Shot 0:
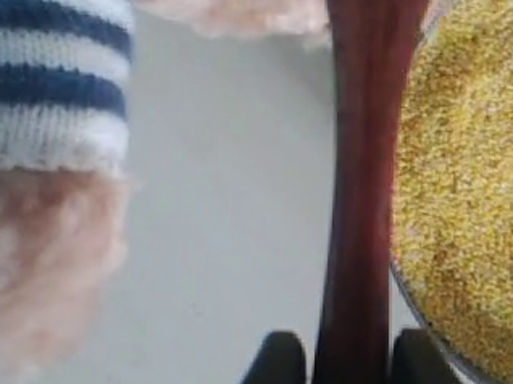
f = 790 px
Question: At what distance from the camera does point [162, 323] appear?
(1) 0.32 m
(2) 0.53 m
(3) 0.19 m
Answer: (1) 0.32 m

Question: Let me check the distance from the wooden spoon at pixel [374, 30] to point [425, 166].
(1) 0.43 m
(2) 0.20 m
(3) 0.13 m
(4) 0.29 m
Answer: (3) 0.13 m

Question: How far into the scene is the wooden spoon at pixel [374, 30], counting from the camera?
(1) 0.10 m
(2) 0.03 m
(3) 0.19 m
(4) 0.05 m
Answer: (1) 0.10 m

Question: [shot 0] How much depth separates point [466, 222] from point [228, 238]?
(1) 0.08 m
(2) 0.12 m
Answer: (1) 0.08 m

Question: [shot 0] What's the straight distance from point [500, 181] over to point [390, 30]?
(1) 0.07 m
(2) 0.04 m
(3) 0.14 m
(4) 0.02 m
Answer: (3) 0.14 m

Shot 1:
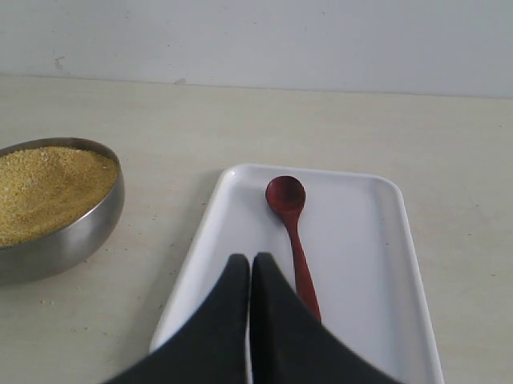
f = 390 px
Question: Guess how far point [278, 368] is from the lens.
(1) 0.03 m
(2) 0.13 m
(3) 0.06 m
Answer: (3) 0.06 m

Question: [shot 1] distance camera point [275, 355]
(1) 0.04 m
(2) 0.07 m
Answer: (2) 0.07 m

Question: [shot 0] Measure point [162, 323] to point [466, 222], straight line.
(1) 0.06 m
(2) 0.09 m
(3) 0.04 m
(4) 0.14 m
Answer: (4) 0.14 m

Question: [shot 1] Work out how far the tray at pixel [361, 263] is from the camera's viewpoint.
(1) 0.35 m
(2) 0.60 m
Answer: (1) 0.35 m

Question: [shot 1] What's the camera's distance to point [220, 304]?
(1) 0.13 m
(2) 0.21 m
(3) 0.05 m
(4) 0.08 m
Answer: (4) 0.08 m

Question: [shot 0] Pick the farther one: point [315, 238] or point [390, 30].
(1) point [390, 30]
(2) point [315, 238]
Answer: (2) point [315, 238]

